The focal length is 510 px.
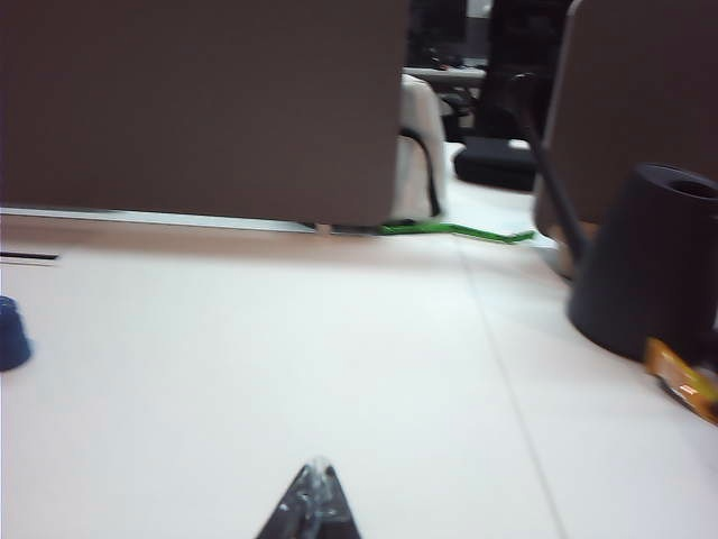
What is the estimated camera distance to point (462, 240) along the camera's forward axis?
2.558ft

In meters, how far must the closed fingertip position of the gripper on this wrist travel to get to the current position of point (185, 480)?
0.30

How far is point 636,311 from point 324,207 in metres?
0.42

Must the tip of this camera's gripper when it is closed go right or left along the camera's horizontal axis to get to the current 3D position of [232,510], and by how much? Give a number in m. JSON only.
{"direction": "left", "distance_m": 0.077}

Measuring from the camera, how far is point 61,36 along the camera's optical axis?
2.091 ft

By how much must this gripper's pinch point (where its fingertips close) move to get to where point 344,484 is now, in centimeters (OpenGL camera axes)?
(-0.5, -11.3, -26.0)

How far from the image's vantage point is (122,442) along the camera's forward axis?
37.9 cm

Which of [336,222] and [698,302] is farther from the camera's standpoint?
[336,222]

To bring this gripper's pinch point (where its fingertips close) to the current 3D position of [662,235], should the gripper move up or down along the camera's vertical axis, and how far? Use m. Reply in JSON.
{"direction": "up", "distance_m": 0.068}

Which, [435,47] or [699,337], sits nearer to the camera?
[699,337]

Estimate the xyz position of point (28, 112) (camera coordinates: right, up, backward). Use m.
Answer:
(-0.450, 0.207, -0.684)

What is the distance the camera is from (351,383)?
1.498 feet

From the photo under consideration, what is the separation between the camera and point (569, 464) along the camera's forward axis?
15.12 inches

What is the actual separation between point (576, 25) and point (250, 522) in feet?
2.09

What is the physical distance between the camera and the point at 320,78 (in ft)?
2.15

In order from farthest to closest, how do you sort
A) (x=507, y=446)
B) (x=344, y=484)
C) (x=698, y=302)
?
(x=698, y=302), (x=507, y=446), (x=344, y=484)

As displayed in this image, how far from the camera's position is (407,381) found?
46.3 centimetres

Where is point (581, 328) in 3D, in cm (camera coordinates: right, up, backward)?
(23.6, -6.6, -55.8)

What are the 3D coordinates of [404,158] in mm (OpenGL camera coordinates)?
(58, 163, -764)

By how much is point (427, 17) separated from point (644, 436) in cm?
434.1

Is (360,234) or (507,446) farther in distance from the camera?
(360,234)

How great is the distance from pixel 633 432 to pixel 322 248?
44.3cm

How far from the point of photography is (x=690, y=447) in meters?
0.41

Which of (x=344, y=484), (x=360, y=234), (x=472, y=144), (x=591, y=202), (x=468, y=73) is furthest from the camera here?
(x=468, y=73)

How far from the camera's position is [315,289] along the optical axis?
0.61 m

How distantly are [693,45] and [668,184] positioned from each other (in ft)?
0.82

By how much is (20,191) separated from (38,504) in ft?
1.86
